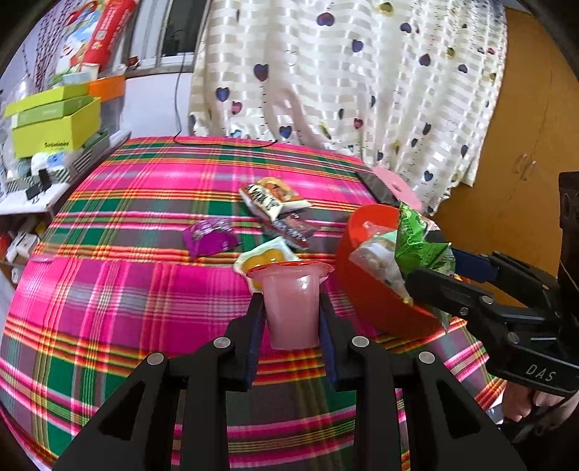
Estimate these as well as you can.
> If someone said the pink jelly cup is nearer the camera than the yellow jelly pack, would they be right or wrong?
Right.
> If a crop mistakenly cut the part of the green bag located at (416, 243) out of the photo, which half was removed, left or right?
Right.
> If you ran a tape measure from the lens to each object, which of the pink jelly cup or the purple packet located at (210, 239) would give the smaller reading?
The pink jelly cup.
